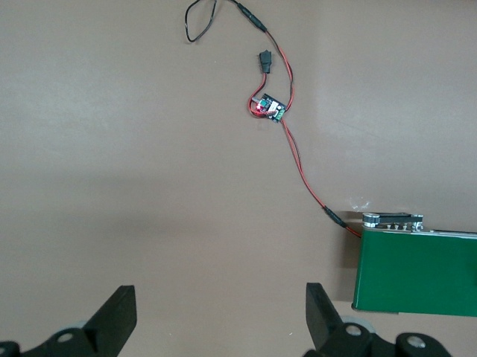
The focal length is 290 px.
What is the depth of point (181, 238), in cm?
57.1
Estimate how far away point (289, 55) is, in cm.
52.7
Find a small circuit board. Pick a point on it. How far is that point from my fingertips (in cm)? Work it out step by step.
Where the fingertips would meet: pixel (222, 290), depth ≈ 16.4 cm
Small circuit board: pixel (267, 104), depth ≈ 53.0 cm
Forward = object depth - fingertip depth = 53.0 - 16.4 = 36.6 cm
Right of the fingertips ≈ 5.9 cm
Down from the fingertips ≈ -20.4 cm
Straight-line distance = sqrt(forward^2 + right^2 + down^2) = sqrt(36.6^2 + 5.9^2 + (-20.4)^2) = 42.3 cm
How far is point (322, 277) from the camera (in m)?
0.583
